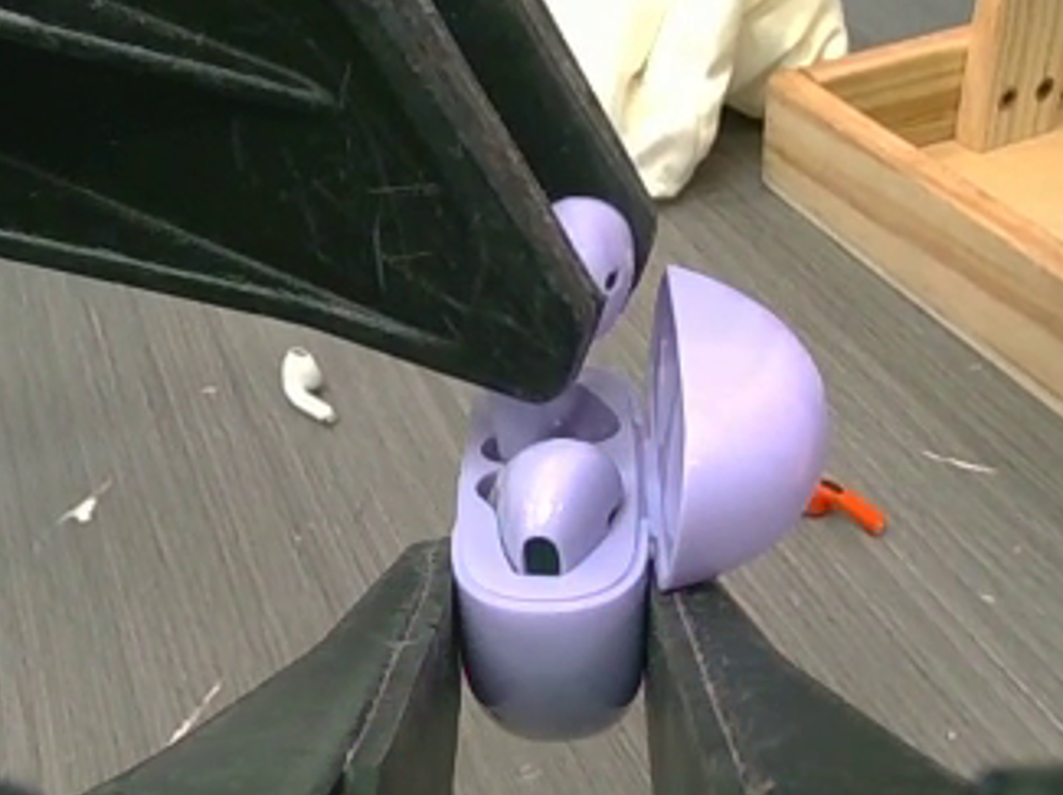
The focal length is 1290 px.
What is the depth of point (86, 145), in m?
0.133
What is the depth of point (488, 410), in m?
0.152
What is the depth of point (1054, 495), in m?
0.416
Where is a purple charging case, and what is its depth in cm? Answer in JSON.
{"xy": [714, 456], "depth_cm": 12.1}
